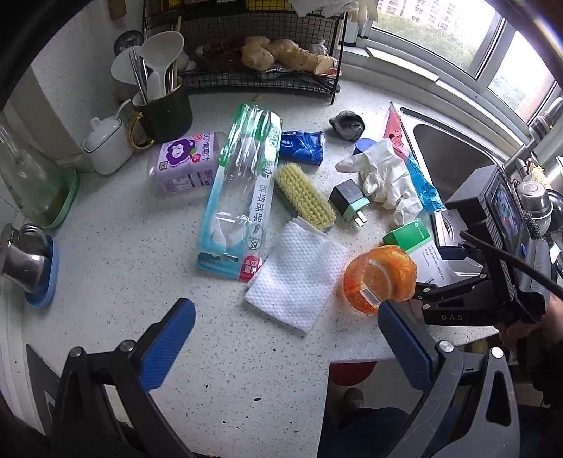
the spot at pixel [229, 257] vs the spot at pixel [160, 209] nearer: the spot at pixel [229, 257]
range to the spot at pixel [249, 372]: 0.18 metres
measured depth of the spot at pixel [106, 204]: 0.25 metres
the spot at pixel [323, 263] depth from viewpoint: 0.22 metres
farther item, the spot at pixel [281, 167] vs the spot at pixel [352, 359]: the spot at pixel [281, 167]
